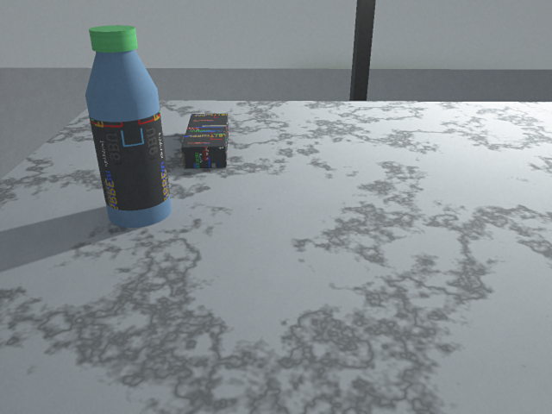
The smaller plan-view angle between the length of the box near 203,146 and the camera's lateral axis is 86°.
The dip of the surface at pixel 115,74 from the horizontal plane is 67°.
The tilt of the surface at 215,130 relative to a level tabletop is 0°.
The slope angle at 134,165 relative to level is 90°.
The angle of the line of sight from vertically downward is 62°.
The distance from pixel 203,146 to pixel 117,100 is 14.2 centimetres.
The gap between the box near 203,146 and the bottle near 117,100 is 6.4 centimetres.
